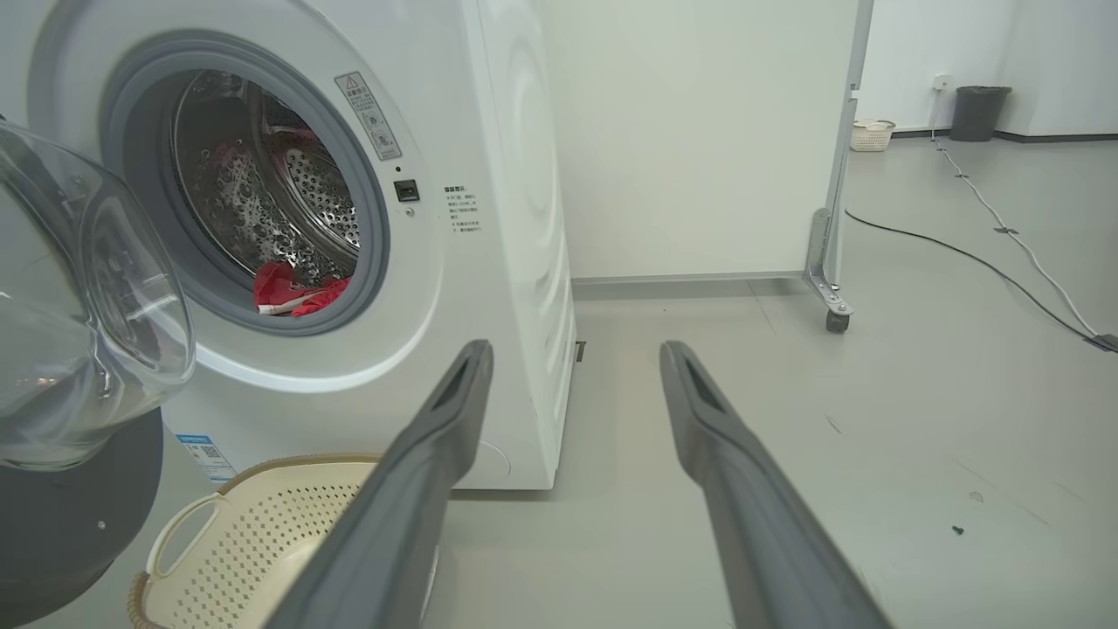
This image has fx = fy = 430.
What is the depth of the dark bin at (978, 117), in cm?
200.4
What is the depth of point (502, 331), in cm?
49.5
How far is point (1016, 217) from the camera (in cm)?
133.1
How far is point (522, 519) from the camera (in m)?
0.637
